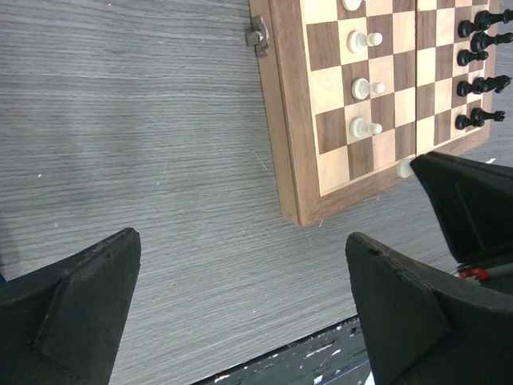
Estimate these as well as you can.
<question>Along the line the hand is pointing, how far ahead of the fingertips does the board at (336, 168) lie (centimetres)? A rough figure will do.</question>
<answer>11 centimetres.</answer>
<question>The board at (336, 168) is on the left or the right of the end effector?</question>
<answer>Right.</answer>
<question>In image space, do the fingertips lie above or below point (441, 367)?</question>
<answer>Above.</answer>
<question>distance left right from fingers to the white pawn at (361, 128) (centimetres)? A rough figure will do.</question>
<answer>9 centimetres right.</answer>
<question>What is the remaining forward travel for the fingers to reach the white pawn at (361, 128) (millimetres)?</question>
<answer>132 millimetres.</answer>
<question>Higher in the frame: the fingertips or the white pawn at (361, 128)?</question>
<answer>The white pawn at (361, 128).</answer>
